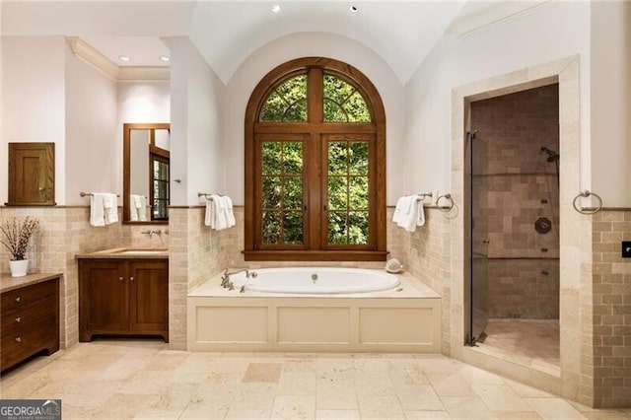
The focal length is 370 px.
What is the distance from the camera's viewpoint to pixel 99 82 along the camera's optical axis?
380 centimetres

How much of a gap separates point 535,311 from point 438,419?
101 inches

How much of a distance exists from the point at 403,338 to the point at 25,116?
3876mm

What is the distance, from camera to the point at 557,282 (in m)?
4.16

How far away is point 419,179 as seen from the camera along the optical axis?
3.83 metres

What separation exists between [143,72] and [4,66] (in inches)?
46.9

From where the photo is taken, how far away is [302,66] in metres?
4.39

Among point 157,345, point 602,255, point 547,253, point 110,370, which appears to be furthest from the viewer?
point 547,253

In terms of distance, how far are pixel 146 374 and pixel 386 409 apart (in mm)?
1817

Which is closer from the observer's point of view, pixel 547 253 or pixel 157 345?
pixel 157 345

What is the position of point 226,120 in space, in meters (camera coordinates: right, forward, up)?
(-1.06, 4.39, 1.06)

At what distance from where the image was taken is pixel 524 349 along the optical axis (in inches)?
125

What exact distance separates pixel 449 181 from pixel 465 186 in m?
0.14

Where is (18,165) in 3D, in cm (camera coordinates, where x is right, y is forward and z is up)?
(-263, 327, 40)

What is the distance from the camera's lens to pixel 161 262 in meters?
3.46

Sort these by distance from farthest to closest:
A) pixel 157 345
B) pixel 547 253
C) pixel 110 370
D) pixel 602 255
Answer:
pixel 547 253
pixel 157 345
pixel 110 370
pixel 602 255

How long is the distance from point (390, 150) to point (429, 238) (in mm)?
1310

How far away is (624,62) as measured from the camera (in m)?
2.35

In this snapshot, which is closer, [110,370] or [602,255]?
[602,255]

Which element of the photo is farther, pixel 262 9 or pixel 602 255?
pixel 262 9

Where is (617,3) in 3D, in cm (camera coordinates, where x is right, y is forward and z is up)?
(191, 234, 131)

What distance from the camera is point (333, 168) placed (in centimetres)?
448

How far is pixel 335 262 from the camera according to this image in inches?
173
